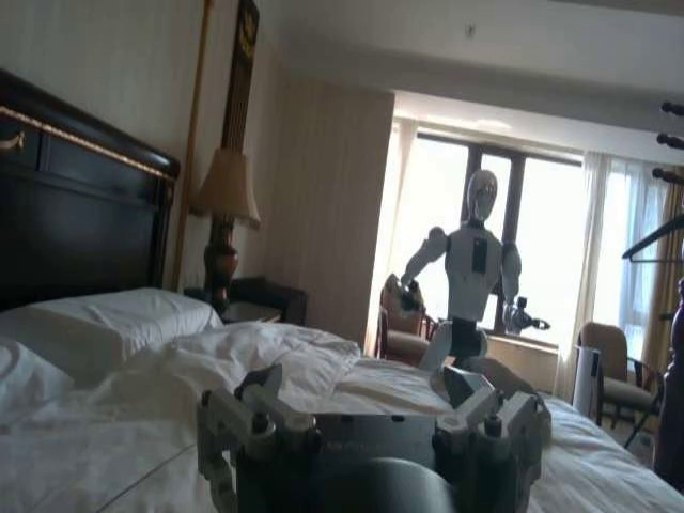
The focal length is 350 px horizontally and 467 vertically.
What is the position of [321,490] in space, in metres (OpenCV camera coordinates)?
(-0.008, 0.053, 0.105)

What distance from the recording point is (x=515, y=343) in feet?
14.13

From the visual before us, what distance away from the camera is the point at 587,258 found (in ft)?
14.16

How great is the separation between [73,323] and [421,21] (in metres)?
2.82

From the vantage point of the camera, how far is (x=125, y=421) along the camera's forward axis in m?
0.67

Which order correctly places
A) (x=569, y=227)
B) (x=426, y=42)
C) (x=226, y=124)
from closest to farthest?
(x=226, y=124), (x=426, y=42), (x=569, y=227)

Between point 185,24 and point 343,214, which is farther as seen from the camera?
point 343,214

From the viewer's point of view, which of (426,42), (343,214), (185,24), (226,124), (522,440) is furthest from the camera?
(343,214)

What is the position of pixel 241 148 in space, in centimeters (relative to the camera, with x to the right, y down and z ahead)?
(-83.0, -64.7, 269.6)

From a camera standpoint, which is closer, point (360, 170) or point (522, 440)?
point (522, 440)

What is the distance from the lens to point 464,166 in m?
4.55

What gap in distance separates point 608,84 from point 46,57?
3906 mm

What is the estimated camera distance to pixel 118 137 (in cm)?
146.1

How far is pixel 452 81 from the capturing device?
3368mm

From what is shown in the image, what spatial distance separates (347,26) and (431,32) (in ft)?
2.40

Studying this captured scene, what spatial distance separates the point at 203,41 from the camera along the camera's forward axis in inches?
81.20

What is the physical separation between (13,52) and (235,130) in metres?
1.54

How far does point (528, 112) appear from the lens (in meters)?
3.32

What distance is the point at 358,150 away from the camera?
359.5cm

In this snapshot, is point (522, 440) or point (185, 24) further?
point (185, 24)

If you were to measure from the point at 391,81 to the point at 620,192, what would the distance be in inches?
126.45

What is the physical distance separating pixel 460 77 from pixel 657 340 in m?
3.39

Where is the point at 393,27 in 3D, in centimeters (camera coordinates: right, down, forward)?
(39.7, -149.1, 297.2)
